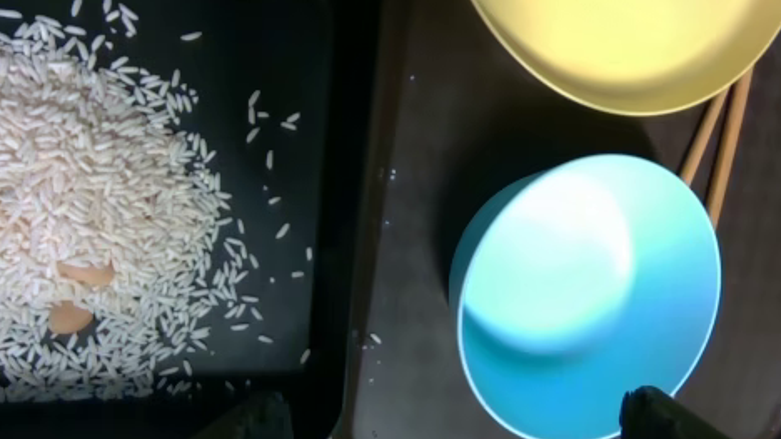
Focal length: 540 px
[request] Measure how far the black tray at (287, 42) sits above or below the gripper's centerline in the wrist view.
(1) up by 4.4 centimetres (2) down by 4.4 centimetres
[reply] 1
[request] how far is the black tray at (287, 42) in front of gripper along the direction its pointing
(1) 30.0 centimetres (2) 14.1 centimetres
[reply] 2
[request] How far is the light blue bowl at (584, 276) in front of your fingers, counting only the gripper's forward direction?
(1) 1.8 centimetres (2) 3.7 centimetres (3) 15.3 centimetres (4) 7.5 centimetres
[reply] 3
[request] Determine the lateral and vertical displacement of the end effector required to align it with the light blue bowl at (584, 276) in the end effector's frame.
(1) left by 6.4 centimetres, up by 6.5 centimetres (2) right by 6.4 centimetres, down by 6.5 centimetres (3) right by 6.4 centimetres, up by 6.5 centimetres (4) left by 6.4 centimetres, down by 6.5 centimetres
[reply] 2
